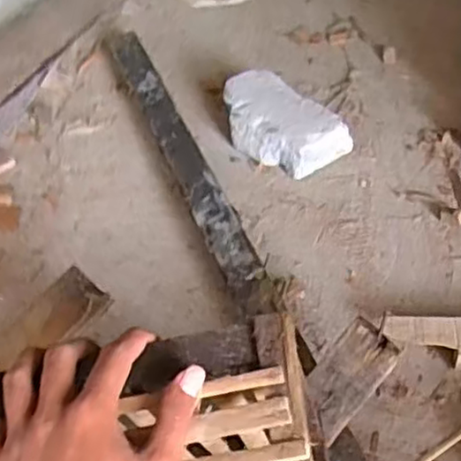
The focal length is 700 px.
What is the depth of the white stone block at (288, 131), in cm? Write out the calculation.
Endpoints: (226, 80), (342, 157)
Actual size ≈ 22.2 cm
Size in the image = √((342 - 226)² + (157 - 80)²) = 139 px
Distance = focal length · actual size / size in the image = 700 · 22.2 / 139 = 111.8 cm
